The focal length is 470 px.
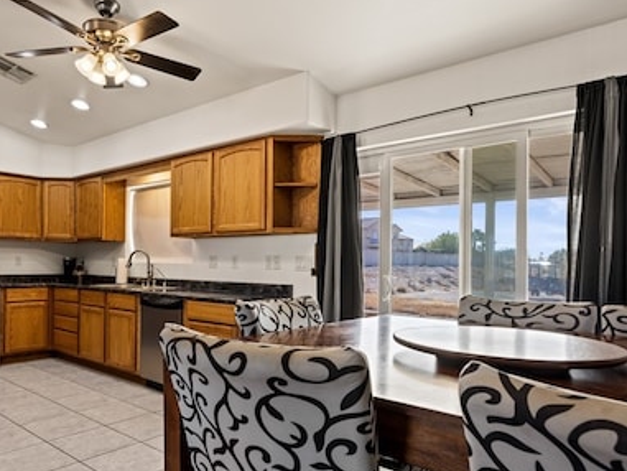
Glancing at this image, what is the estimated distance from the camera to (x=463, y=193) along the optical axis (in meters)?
3.43

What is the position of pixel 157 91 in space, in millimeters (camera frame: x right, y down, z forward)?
(-1374, -1254, 4003)

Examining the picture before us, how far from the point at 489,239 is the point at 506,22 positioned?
1.28 m

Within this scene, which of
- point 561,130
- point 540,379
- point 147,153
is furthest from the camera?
point 147,153

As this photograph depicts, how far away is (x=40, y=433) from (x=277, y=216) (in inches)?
92.9

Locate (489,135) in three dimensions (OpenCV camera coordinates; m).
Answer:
(1.11, -0.64, 3.33)

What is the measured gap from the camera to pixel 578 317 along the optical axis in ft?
7.27

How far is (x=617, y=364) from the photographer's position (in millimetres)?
1372

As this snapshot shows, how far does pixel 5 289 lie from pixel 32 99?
6.66 feet

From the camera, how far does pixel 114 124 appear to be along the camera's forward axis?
4.78 metres

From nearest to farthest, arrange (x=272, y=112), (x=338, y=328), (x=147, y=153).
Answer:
(x=338, y=328) < (x=272, y=112) < (x=147, y=153)

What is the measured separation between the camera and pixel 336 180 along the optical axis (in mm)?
3676

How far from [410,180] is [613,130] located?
4.02ft

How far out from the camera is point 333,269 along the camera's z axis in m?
3.61

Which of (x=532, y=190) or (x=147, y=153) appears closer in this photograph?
(x=532, y=190)

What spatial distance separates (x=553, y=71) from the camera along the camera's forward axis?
9.99 feet

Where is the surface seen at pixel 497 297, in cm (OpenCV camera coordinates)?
(115, 41, 325)

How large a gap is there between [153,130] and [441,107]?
271 cm

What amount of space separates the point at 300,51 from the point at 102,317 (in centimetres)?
313

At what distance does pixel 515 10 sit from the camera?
2789 mm

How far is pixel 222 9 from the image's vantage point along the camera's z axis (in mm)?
2864

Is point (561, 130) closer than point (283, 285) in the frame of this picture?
Yes

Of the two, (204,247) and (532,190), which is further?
(204,247)
